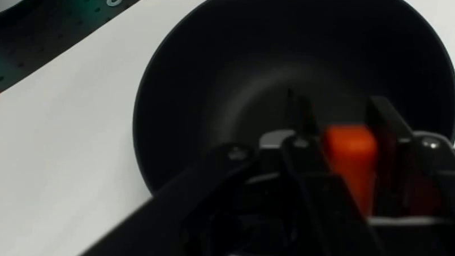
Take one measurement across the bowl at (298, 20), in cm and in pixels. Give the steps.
Actual size ≈ 18.3 cm
Edges: (136, 96), (443, 44)
Size in pixels = √((443 - 136)² + (96 - 44)²) = 311 px
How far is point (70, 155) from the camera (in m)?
0.303
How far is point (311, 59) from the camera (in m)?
0.299
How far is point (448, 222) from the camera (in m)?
0.088
